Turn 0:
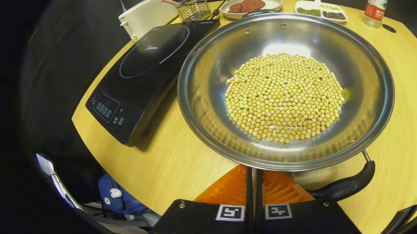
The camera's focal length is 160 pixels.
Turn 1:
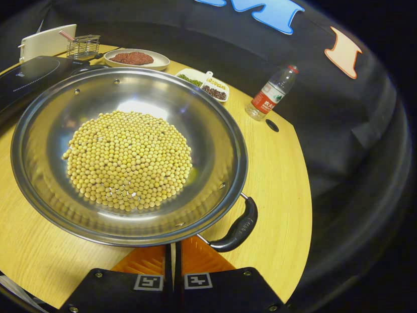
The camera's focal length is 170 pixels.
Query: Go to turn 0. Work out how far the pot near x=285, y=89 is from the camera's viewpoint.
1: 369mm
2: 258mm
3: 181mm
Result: 3: 181mm
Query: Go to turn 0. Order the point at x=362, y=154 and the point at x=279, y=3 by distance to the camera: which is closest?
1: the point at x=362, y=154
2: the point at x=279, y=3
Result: 1: the point at x=362, y=154
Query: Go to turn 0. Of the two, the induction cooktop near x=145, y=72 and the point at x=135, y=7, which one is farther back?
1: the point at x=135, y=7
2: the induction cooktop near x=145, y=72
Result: 1: the point at x=135, y=7
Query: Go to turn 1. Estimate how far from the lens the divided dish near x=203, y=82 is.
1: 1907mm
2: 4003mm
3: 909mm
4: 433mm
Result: 4: 433mm
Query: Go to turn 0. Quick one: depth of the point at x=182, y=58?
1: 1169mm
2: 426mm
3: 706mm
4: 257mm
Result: 4: 257mm
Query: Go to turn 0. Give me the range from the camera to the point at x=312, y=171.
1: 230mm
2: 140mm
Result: 2: 140mm
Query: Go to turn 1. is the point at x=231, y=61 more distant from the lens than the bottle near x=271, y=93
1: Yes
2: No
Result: 1: Yes
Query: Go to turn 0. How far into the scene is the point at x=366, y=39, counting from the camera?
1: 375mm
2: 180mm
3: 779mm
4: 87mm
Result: 2: 180mm
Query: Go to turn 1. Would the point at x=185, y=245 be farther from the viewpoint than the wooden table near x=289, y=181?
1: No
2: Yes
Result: 1: No
